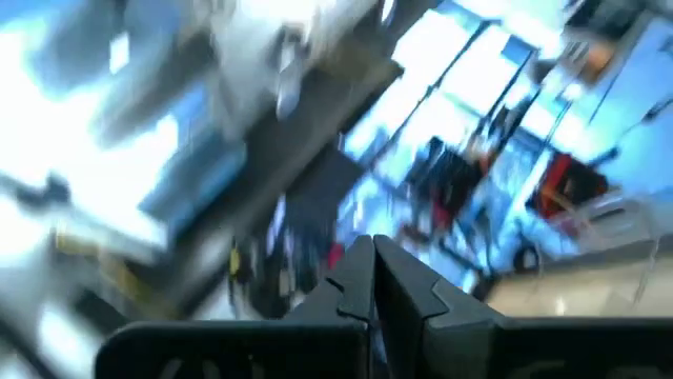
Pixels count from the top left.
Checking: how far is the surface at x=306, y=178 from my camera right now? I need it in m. 3.10 metres
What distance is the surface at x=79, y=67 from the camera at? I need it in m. 2.32 metres
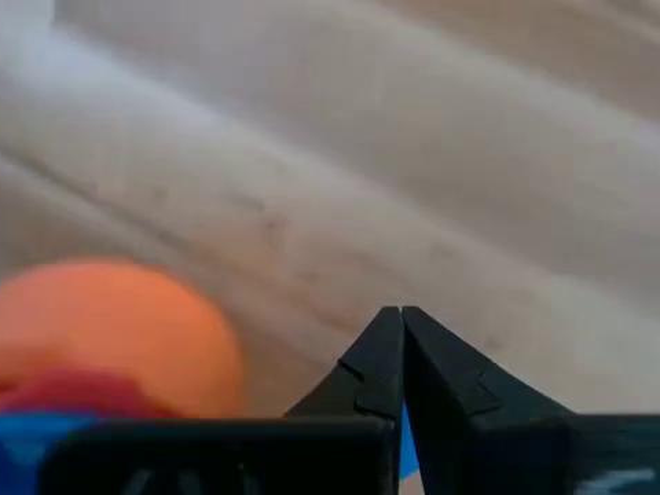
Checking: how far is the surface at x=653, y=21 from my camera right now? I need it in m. 0.10 metres
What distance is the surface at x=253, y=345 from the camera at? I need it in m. 0.15 metres
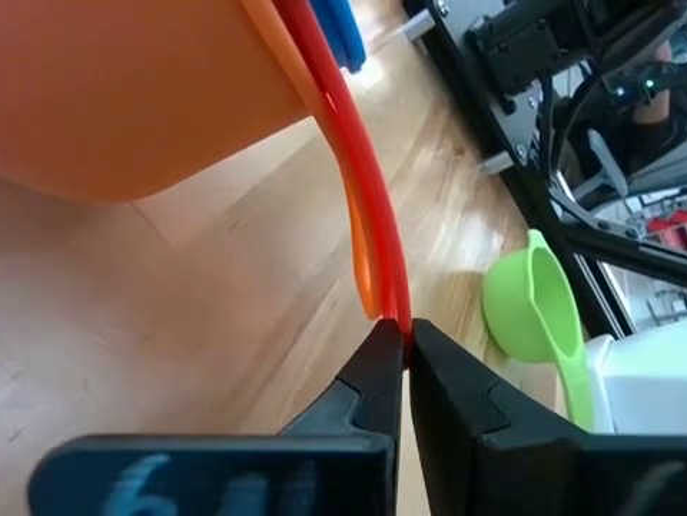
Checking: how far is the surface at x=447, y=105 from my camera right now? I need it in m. 0.30 metres
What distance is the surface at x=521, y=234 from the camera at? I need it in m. 0.34 metres
